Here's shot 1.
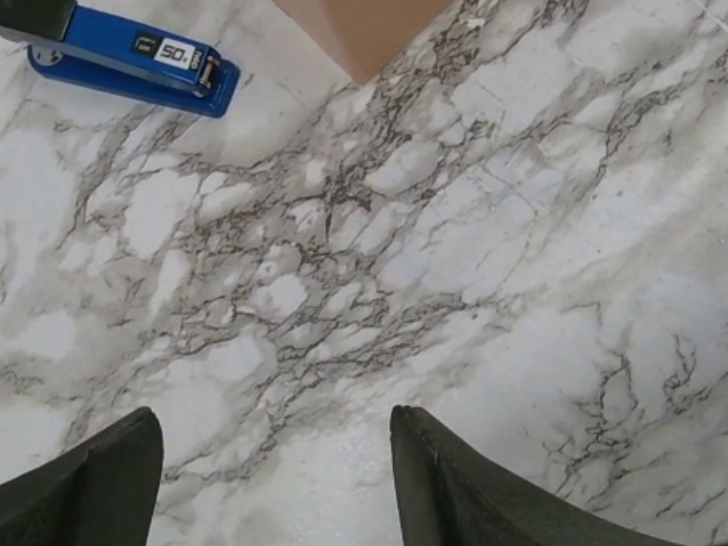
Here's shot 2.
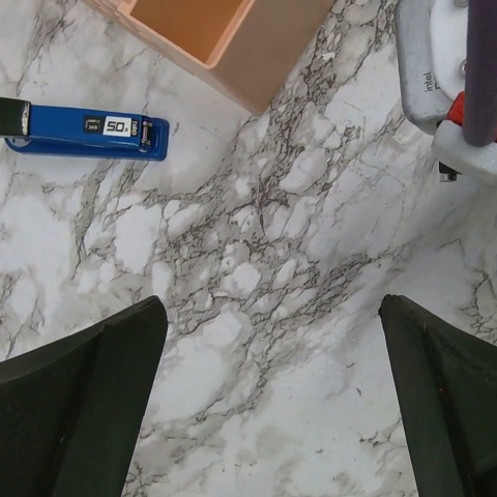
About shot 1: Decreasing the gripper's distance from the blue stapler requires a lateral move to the left.
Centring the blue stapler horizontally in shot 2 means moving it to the right.
